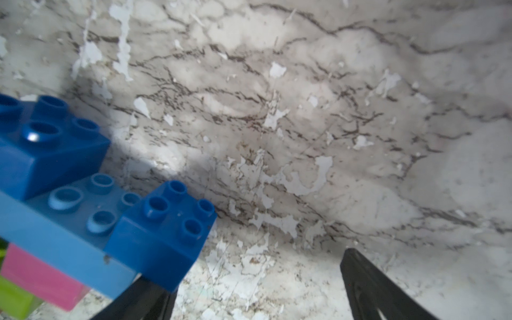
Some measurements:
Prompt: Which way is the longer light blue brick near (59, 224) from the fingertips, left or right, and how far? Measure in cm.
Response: left: 7.0

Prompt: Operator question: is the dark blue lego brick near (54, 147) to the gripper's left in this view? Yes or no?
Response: yes

